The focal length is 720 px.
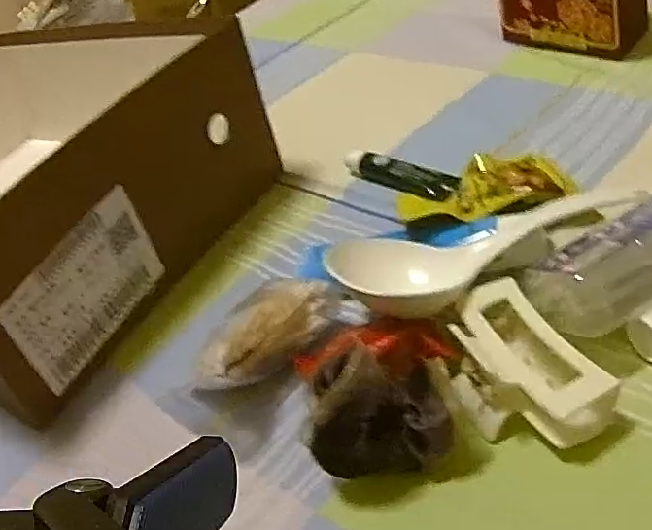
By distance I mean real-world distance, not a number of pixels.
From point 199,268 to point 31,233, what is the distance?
0.415ft

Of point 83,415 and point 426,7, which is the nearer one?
point 83,415

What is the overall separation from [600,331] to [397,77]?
339 mm

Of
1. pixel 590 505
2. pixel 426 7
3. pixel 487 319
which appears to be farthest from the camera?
pixel 426 7

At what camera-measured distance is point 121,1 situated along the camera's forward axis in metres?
1.345

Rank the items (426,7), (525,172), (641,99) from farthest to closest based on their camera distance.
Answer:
(426,7) > (641,99) > (525,172)

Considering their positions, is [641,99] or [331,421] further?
[641,99]

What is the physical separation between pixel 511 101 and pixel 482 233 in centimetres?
18.4

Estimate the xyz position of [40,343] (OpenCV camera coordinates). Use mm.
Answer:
(-151, 40, 360)

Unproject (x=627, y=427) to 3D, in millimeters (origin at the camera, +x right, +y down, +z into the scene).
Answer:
(126, 70, 283)

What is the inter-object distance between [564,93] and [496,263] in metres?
0.208

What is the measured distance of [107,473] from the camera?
0.341 metres

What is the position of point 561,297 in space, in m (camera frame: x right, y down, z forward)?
(0.104, 0.014, 0.310)

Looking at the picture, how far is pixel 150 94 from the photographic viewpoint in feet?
1.296

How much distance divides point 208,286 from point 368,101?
0.701 feet

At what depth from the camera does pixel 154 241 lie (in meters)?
0.420

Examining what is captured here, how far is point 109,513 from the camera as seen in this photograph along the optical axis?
3.66 inches

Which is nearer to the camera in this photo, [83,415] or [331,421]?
[331,421]

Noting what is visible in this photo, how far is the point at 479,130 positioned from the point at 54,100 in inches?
15.18

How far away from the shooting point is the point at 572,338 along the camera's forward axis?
0.330m

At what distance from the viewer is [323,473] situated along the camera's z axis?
1.022ft

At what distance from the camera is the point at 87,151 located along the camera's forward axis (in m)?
0.367

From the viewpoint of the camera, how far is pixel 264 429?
1.115ft
